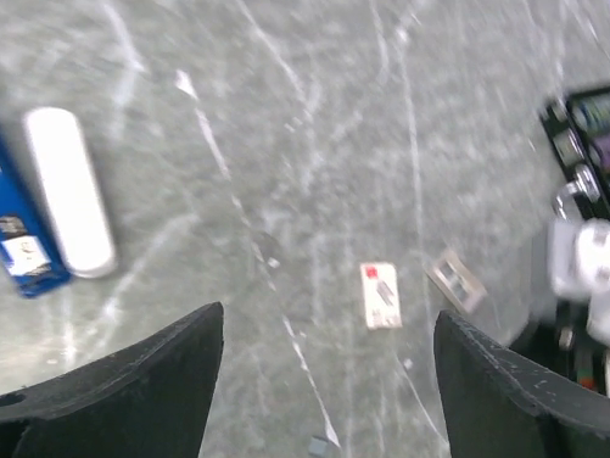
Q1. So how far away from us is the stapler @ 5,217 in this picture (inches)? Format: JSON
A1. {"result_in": 10.9}

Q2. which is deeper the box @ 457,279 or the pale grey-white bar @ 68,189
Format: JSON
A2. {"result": "box"}

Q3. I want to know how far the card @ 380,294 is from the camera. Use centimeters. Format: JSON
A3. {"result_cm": 39.1}

